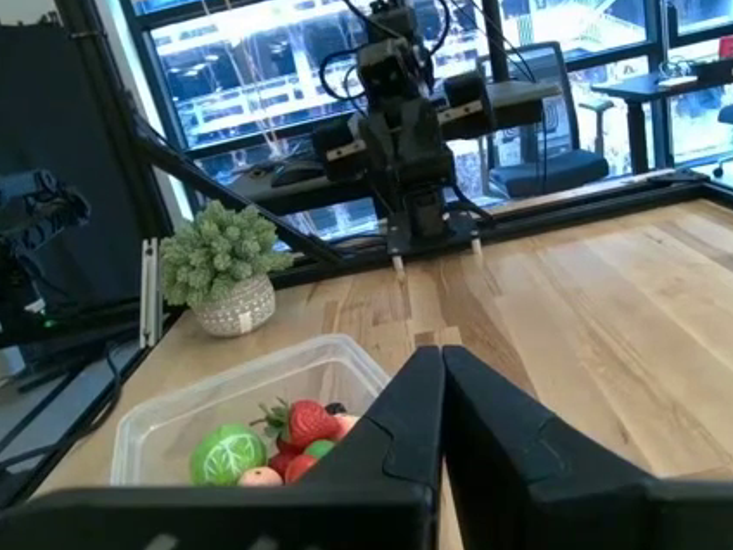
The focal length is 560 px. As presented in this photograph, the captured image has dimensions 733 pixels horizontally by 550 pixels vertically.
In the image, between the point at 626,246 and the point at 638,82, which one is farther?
the point at 638,82

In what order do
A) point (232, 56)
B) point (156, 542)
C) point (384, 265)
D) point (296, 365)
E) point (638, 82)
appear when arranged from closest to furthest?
point (156, 542) < point (296, 365) < point (384, 265) < point (638, 82) < point (232, 56)

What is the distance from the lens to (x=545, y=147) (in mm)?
2407

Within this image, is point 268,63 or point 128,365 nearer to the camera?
point 128,365

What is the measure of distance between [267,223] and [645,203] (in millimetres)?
500

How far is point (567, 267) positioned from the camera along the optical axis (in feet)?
1.991

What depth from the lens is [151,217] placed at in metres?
0.749

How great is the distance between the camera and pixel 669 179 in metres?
0.770

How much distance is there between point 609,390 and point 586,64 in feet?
9.771

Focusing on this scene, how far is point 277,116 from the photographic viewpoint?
9.284 feet

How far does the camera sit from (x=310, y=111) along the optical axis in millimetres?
2806

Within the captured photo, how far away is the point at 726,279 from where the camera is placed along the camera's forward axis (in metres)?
0.497

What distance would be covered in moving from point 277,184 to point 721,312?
101.7 cm

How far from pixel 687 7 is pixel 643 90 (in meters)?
1.231

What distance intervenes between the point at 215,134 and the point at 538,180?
1.646 meters

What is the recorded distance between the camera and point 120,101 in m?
0.713

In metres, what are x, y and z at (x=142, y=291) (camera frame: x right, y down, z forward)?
(-0.296, 0.022, 0.753)

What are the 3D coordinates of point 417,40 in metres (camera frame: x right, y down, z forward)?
(0.054, -0.246, 0.584)

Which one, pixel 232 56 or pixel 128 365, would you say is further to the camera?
pixel 232 56

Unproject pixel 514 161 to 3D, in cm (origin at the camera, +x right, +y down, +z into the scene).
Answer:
(64.1, -48.9, 238.9)

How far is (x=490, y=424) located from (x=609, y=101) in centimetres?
264.7

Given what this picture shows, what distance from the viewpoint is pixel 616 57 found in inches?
113.75

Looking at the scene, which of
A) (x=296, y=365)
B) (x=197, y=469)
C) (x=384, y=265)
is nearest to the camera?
(x=197, y=469)
